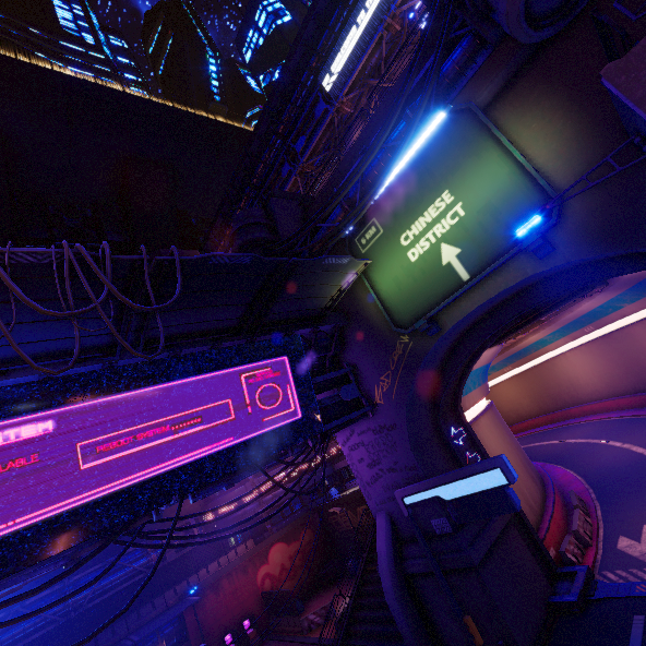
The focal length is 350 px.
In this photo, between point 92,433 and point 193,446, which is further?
point 193,446

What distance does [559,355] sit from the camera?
42599 millimetres

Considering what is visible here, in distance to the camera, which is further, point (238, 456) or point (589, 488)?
point (589, 488)

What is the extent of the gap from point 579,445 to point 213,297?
38224 millimetres

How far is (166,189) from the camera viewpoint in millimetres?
68518

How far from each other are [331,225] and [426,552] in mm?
15444

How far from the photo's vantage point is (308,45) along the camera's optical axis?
35283 millimetres

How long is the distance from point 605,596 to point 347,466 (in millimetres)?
27248

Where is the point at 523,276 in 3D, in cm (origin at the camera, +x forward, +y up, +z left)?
(1205, 163, -703)

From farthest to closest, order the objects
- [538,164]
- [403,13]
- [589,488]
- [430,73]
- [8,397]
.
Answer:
[403,13] → [589,488] → [430,73] → [538,164] → [8,397]

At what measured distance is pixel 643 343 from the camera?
1202 inches

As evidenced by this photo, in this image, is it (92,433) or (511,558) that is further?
(511,558)

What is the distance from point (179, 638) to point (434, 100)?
3781 centimetres

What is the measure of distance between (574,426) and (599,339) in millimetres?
11729

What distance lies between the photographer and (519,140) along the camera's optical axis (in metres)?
11.6

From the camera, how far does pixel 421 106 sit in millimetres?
12403

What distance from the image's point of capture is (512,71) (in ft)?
37.4

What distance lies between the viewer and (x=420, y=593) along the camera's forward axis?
54.2 ft

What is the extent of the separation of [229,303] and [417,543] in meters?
14.3

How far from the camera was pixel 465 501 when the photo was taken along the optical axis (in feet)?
40.7

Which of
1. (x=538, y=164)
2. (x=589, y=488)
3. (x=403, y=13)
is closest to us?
(x=538, y=164)

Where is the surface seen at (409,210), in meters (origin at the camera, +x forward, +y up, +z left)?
(14.26, 4.68, -3.60)

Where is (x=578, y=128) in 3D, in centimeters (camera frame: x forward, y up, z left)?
(1041, 598, -786)
